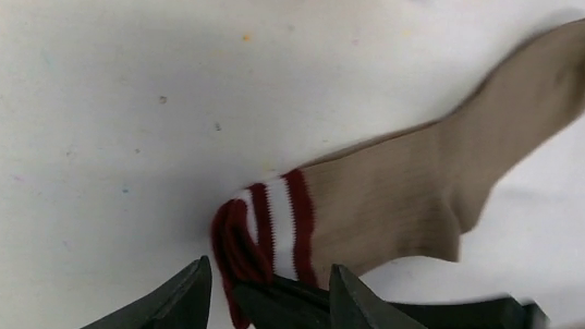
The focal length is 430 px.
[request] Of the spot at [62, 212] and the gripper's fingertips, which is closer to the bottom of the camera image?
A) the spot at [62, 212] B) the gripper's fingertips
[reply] B
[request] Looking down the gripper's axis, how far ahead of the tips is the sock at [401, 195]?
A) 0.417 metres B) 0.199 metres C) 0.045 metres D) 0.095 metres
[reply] D
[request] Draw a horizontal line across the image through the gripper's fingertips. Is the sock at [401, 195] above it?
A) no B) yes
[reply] B
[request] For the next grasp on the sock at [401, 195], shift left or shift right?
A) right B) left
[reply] A
